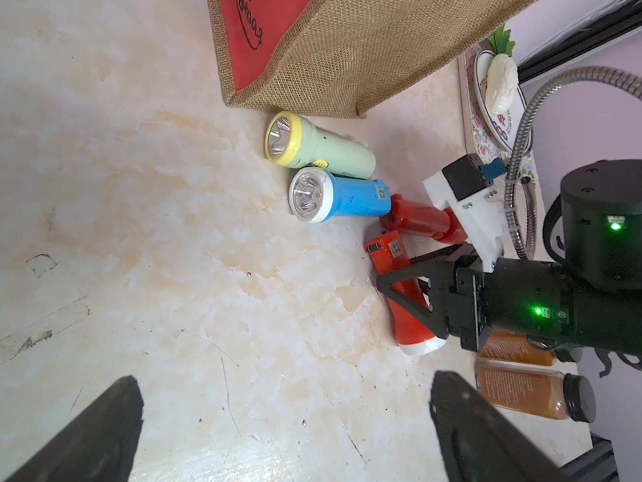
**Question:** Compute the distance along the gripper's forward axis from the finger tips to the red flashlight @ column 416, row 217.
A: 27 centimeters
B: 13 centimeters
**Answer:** A

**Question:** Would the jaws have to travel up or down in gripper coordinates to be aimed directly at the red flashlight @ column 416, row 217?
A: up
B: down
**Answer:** B

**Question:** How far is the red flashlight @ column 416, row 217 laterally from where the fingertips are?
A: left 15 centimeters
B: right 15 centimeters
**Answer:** B

